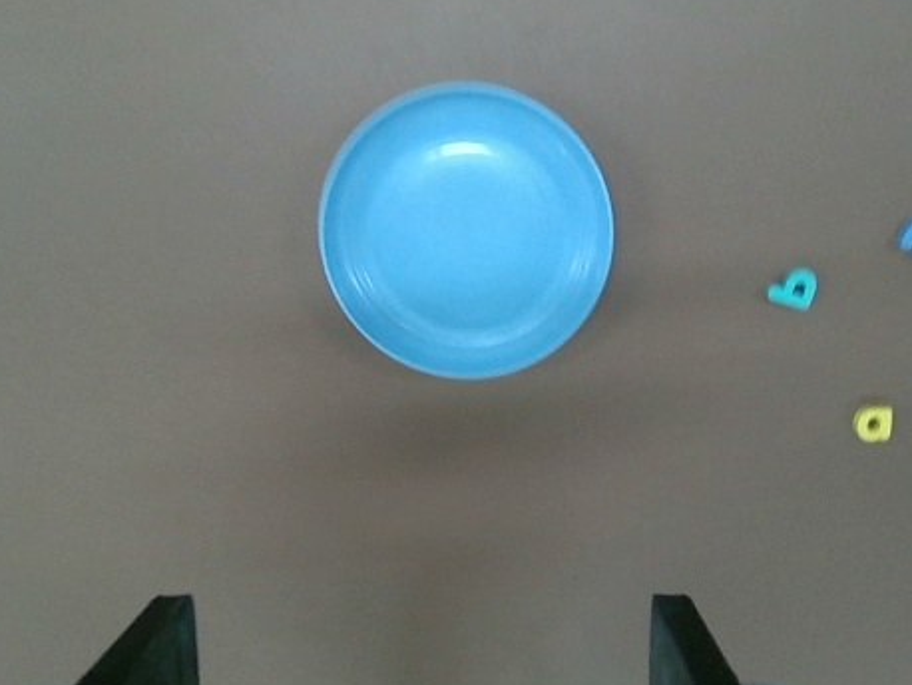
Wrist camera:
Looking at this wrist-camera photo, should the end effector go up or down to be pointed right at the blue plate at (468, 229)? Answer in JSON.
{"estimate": "up"}
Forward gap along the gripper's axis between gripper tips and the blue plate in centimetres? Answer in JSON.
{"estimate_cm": 38.2}
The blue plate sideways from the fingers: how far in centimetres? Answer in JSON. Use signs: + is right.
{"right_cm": 0.6}
